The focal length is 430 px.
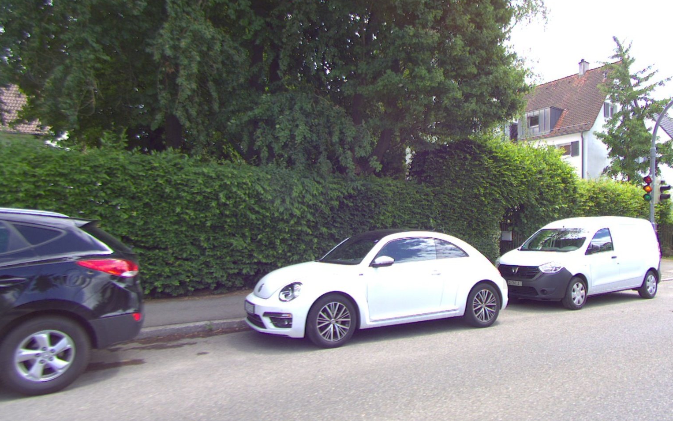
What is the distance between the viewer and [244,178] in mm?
8677

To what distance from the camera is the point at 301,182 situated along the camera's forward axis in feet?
30.5

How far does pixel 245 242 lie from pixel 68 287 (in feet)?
15.4

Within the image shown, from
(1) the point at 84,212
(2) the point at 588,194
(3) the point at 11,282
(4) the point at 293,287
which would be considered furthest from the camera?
(2) the point at 588,194

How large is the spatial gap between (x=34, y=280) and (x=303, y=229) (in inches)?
222

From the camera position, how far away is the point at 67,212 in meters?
7.47

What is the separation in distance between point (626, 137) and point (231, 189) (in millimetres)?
23901

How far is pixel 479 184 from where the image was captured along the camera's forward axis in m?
11.8

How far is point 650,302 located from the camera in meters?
8.22

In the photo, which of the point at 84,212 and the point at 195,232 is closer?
the point at 84,212

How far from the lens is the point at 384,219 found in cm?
1027

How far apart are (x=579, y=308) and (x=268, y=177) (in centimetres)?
648

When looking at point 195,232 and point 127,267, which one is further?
point 195,232

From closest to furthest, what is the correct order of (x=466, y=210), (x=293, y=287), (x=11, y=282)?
(x=11, y=282), (x=293, y=287), (x=466, y=210)

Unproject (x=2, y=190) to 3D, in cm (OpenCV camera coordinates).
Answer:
(-512, -30, 709)

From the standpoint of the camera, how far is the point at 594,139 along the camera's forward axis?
2602 cm

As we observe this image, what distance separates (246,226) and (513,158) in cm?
781

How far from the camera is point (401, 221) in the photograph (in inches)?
417

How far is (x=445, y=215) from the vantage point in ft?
37.9

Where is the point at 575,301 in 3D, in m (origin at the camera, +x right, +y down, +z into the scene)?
(4.61, 1.68, 8.02)

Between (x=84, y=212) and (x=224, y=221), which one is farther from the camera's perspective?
(x=224, y=221)

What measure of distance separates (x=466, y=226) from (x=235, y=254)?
652cm

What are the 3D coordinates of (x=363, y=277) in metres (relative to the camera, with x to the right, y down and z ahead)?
(0.37, 0.86, 5.79)
